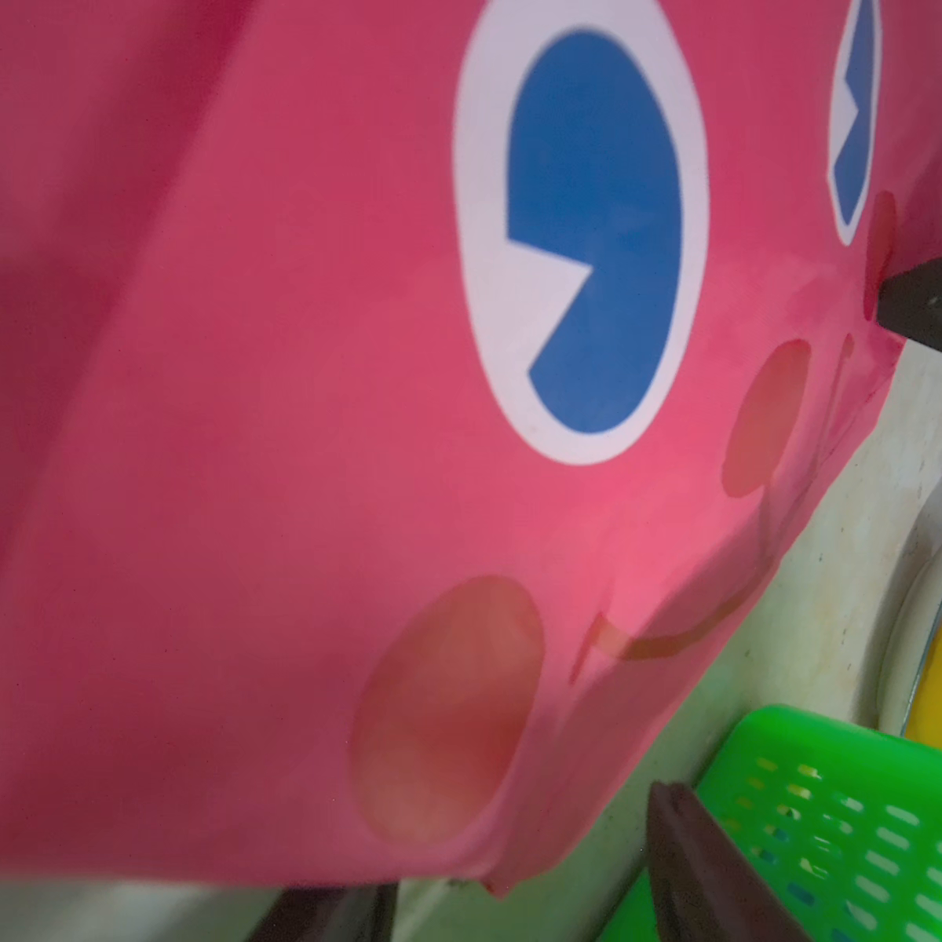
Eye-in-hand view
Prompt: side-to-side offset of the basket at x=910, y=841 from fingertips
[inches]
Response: right by 4 in

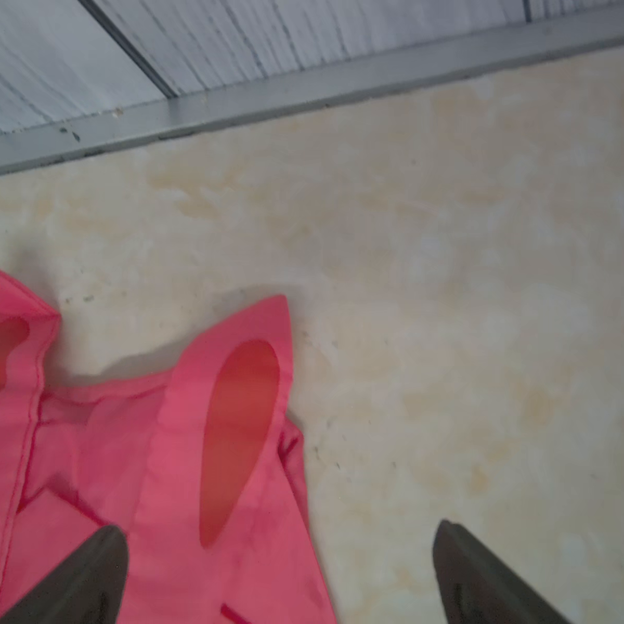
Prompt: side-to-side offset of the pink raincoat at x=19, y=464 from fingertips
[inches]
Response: left by 6 in

